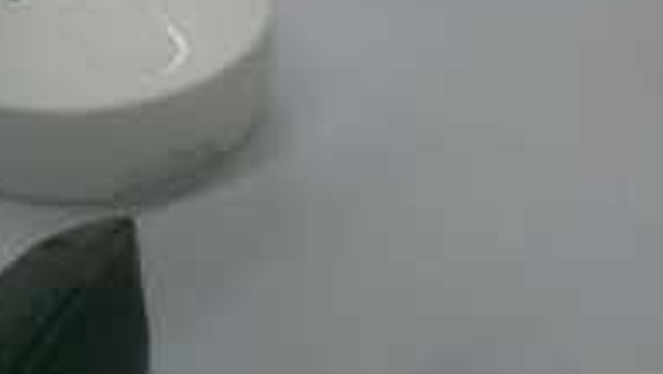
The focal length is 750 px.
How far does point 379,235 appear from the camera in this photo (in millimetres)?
187

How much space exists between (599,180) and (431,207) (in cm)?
5.3

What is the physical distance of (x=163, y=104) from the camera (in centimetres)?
17.1

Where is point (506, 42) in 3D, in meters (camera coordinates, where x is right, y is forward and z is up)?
(0.060, 0.252, 0.049)

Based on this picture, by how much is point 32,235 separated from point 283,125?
0.235ft

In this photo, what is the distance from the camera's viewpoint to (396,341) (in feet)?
0.542

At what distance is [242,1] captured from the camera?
20.0 cm

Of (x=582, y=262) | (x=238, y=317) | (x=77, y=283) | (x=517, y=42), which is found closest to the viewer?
(x=77, y=283)

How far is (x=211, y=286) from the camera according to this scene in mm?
171

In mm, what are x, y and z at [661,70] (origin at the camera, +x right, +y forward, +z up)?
(114, 251, 40)

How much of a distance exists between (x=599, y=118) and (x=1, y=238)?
171 millimetres

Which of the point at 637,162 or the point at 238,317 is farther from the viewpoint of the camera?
the point at 637,162

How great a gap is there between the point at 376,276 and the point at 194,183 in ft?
0.173

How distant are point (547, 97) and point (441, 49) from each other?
3.8 cm

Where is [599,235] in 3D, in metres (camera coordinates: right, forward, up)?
(0.071, 0.195, -0.013)

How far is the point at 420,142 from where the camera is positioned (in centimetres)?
21.2

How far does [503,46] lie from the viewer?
0.250m

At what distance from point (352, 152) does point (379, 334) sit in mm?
59

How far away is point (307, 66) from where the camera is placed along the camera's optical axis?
0.756ft

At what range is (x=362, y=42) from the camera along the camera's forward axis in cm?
24.2

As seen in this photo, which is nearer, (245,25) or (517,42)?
(245,25)

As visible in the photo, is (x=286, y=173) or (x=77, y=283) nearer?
(x=77, y=283)

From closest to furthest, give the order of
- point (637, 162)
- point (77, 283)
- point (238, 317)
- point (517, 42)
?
point (77, 283) < point (238, 317) < point (637, 162) < point (517, 42)
